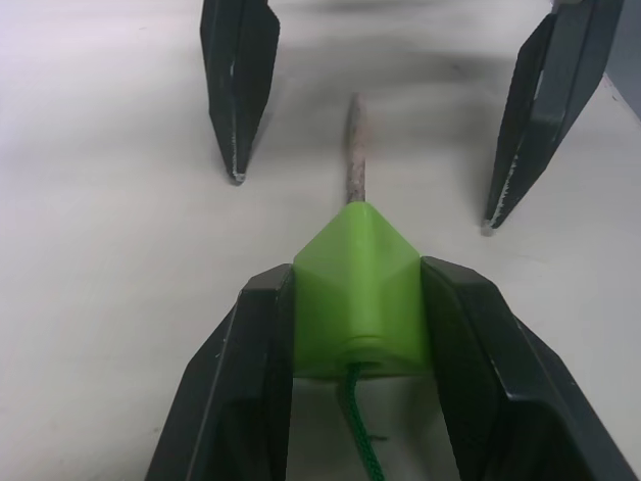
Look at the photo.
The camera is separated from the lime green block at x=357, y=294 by 2.9 inches.
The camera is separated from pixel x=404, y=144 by 4.6 inches.
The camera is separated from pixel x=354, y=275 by 3.1 inches.
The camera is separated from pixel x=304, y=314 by 3.3 inches.
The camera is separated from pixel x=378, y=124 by 4.8 inches.
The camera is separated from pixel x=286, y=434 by 2.8 inches.
